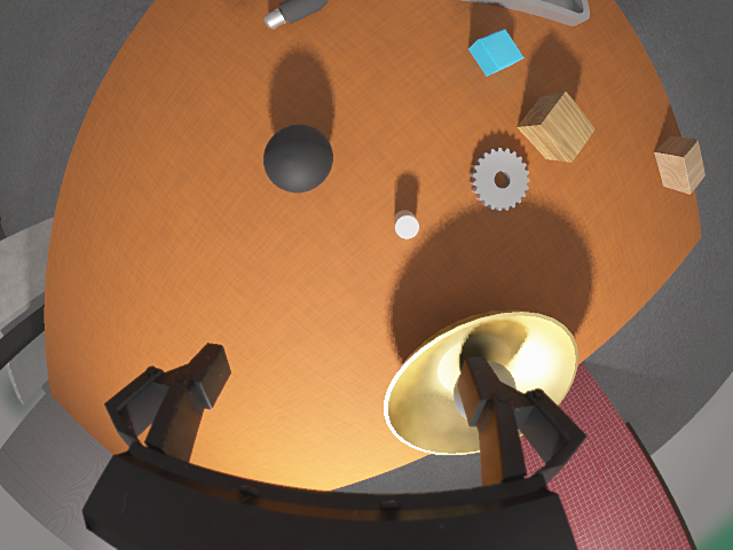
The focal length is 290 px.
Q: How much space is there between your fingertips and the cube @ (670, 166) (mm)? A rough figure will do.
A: Around 317 millimetres.
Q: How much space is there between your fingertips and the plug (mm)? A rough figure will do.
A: Around 209 millimetres.
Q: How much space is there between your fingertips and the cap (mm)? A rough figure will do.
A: Around 106 millimetres.
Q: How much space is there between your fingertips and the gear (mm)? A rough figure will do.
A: Around 152 millimetres.
